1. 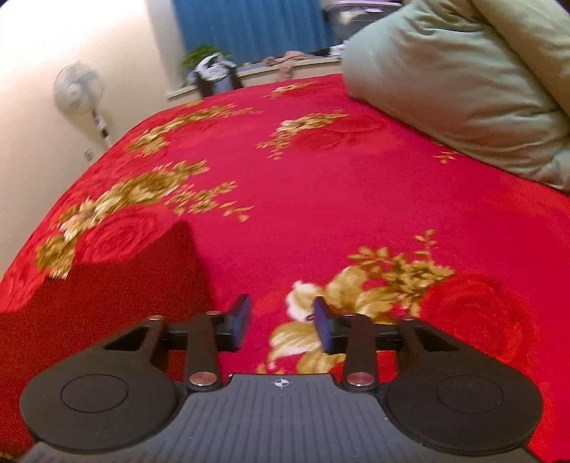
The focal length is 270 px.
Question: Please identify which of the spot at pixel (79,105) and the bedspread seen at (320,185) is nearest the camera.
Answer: bedspread seen at (320,185)

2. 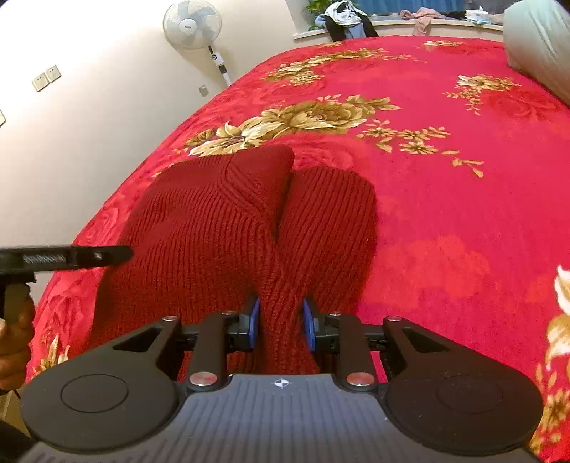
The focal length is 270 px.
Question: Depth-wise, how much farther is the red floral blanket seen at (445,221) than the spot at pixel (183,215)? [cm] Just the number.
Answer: 3

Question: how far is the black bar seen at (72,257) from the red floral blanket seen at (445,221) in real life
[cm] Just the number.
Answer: 34

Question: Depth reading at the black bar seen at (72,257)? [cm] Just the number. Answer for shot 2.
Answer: 15

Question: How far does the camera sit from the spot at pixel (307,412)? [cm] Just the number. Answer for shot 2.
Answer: 5

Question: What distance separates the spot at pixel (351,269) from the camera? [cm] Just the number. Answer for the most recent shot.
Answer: 18

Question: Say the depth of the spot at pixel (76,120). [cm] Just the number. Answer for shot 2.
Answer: 103

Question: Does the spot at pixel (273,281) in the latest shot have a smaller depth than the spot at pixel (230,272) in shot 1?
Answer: yes

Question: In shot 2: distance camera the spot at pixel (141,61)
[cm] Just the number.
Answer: 130

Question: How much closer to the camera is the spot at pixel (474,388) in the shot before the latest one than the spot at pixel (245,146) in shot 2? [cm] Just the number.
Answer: 45

